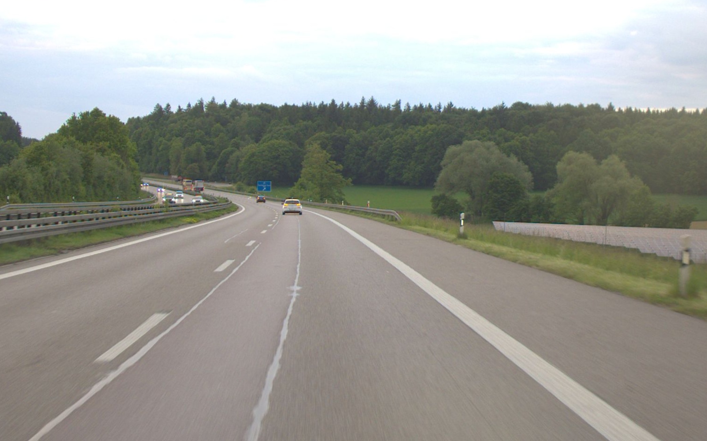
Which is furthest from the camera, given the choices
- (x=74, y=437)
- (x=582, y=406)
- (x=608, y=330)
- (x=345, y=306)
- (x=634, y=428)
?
(x=345, y=306)

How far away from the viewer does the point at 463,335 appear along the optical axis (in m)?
17.5

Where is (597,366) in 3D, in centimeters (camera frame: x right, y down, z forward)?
(218, 130, 1437)

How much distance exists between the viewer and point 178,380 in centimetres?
1304

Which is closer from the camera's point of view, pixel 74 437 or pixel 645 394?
pixel 74 437

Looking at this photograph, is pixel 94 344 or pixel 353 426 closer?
pixel 353 426

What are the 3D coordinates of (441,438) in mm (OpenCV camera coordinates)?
(548, 1353, 10023)

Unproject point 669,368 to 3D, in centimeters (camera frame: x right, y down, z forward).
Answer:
(281, 131, 1431)

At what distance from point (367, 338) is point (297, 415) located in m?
6.07

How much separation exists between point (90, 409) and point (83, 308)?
33.8 feet

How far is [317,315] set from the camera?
808 inches

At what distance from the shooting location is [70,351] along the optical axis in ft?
51.1

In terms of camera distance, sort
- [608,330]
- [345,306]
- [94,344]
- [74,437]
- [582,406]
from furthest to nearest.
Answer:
1. [345,306]
2. [608,330]
3. [94,344]
4. [582,406]
5. [74,437]

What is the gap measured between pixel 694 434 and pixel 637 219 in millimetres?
15876

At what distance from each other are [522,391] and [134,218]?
5288cm

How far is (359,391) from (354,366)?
1850 mm

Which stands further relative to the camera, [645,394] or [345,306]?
[345,306]

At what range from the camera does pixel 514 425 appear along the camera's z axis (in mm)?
10688

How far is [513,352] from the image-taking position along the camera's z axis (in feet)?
51.5

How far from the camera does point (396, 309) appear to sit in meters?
21.4

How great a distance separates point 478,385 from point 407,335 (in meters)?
4.50

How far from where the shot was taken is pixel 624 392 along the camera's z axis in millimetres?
12524

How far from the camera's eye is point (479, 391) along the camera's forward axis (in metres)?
12.5
